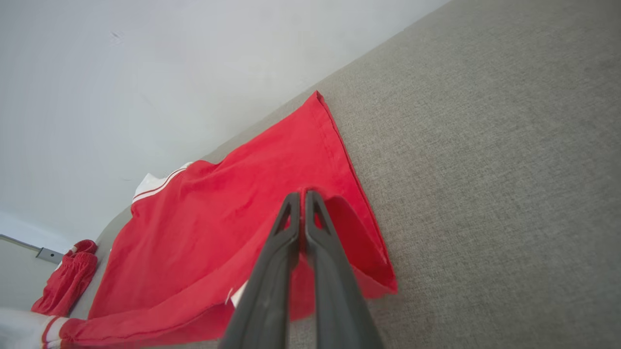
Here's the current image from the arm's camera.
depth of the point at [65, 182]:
71.4 cm
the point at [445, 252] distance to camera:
13.7 cm
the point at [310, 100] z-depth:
28.9 cm
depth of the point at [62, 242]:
94.3 cm
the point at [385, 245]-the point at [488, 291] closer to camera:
the point at [488, 291]
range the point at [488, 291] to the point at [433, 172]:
7.8 cm
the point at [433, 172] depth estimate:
16.6 cm
